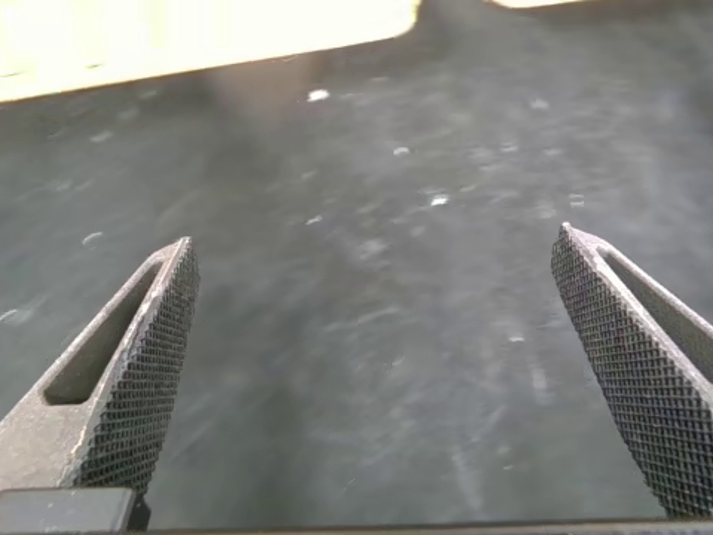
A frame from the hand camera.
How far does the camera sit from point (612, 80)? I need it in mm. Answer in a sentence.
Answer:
It's roughly 369 mm from the lens.
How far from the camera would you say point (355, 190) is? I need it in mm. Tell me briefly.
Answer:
Maybe 260 mm.
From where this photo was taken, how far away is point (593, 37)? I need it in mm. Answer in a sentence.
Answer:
Point (593, 37) sits about 381 mm away.
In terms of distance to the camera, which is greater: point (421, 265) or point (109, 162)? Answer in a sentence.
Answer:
Point (421, 265) is the more distant one.
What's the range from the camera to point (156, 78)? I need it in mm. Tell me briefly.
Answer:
About 243 mm from the camera.
